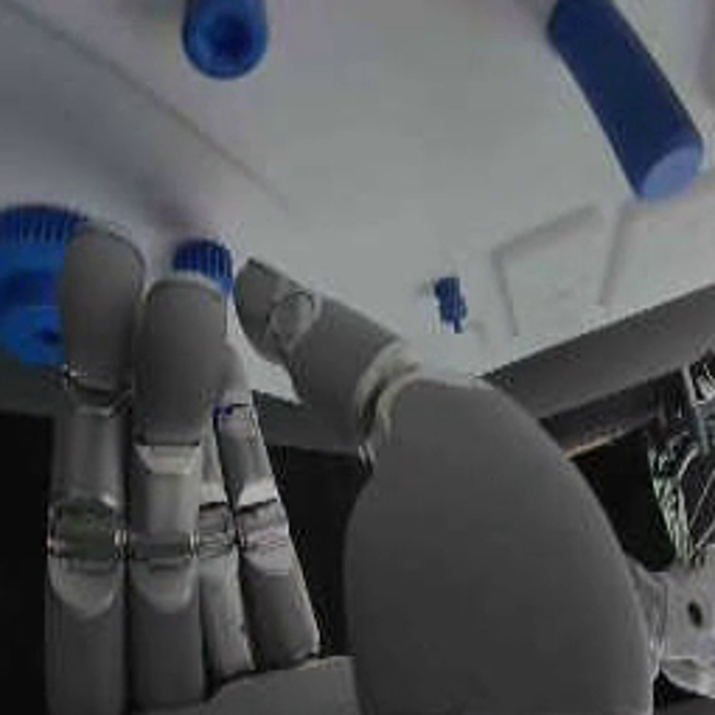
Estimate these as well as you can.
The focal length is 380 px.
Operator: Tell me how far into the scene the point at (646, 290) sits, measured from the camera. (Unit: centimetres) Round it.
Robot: 23 cm
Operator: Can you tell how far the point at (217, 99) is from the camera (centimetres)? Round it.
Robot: 8 cm
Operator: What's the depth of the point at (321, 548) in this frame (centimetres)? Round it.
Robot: 83 cm
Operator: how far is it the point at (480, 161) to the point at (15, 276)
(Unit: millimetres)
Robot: 146 mm
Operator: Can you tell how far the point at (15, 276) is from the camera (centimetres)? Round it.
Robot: 8 cm
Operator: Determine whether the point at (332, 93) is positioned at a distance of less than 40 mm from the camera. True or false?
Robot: false
